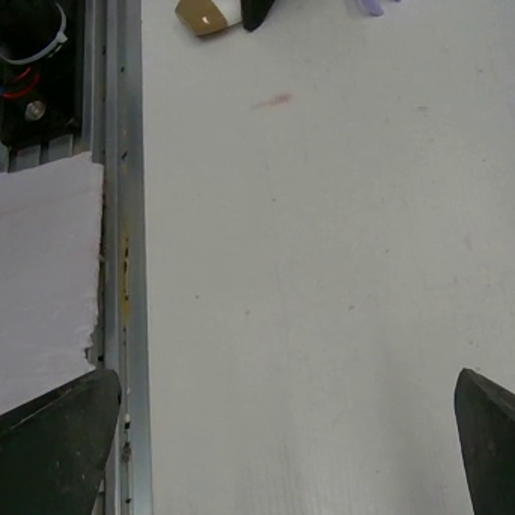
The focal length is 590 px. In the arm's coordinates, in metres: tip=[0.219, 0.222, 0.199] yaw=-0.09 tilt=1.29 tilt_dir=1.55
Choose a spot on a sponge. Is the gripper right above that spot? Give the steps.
Sponge: pixel (205, 11)
Going straight down, the gripper lands at: (379, 481)
Error right in the picture ~ -0.117 m
Error up in the picture ~ 0.347 m
Picture right, in the arm's axes = (cos(yaw), sin(yaw)) = (cos(-0.09), sin(-0.09)) = (0.996, -0.090)
Picture up, in the arm's axes = (-sin(yaw), cos(yaw)) = (0.090, 0.996)
Move = error right * picture right + error up * picture up = -0.117 * (0.996, -0.090) + 0.347 * (0.090, 0.996) = (-0.085, 0.356) m
New position = tip + move = (0.219, 0.222) + (-0.085, 0.356) = (0.134, 0.578) m
Length of the move = sqrt((-0.085)**2 + 0.356**2) = 0.366 m
Lined up (within 0.02 m)? 0.366 >= 0.02, so no
